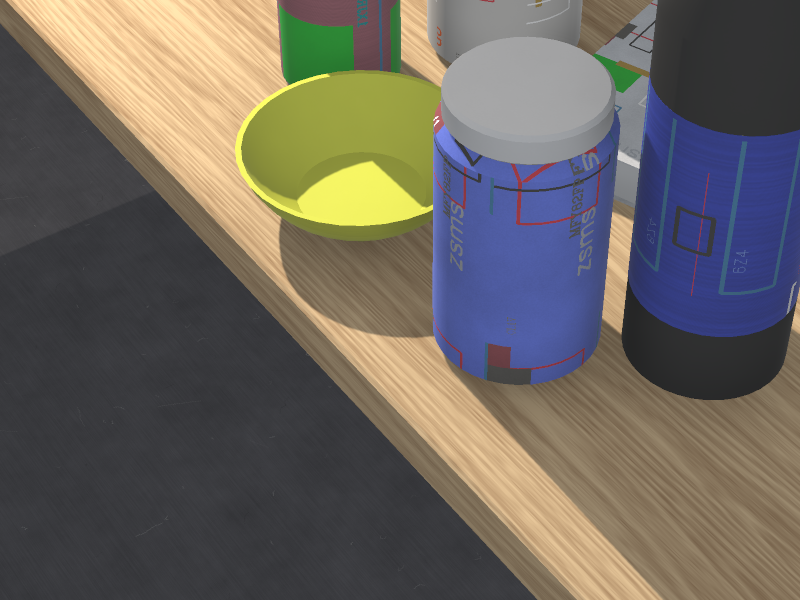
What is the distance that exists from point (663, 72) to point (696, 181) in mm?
47

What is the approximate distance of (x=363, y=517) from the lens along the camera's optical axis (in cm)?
166.1

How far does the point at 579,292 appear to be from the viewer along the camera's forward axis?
76.3cm

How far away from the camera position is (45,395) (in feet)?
5.840

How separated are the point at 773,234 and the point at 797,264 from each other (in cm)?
3.4

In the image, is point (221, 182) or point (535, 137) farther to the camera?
point (221, 182)

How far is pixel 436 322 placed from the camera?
0.803 meters

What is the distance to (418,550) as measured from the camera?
1.632 m

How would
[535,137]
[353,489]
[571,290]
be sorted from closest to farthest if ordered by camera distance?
[535,137] < [571,290] < [353,489]

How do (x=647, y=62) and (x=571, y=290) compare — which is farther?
(x=647, y=62)

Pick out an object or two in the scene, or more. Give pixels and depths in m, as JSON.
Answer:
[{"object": "bowl", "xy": [344, 153], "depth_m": 0.915}]

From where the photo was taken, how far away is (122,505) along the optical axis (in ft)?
5.493

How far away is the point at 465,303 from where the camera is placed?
769 mm

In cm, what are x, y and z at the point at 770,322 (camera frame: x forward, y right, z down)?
(76.6, 16.1, 1.0)

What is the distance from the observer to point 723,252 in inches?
28.75

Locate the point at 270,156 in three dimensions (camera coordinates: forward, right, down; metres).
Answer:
(0.893, -0.066, -0.073)

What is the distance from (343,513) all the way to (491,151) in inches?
39.21

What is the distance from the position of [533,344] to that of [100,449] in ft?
3.358
